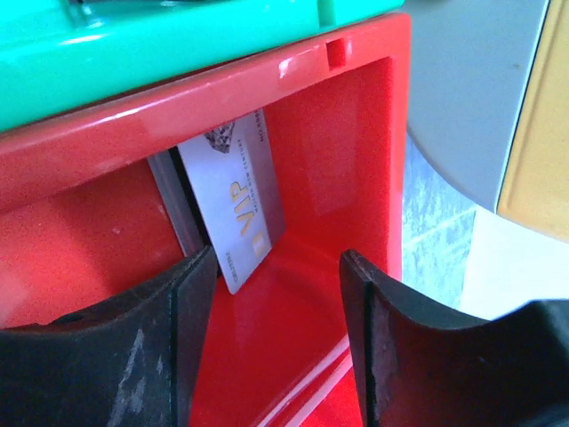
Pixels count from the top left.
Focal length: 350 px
Say the depth of the surface at x=522, y=92.
Answer: It's roughly 14.9 centimeters from the lens.
Of the surface at x=443, y=195 and the surface at x=392, y=222, is the latter farther from the camera?
Answer: No.
how far past the surface at x=149, y=179 is the surface at x=359, y=414, depth-wise
Answer: The gap is 8.8 centimeters.
How far does the surface at x=387, y=91 lie from the point of view of this shot?
Answer: I'd estimate 11.0 centimeters.
What is the distance between the camera and the surface at x=484, y=76?
Answer: It's about 15.8 centimeters away.
Say how far the surface at x=387, y=91 is from the surface at x=359, y=414.
Answer: Estimated: 21.1 centimeters.
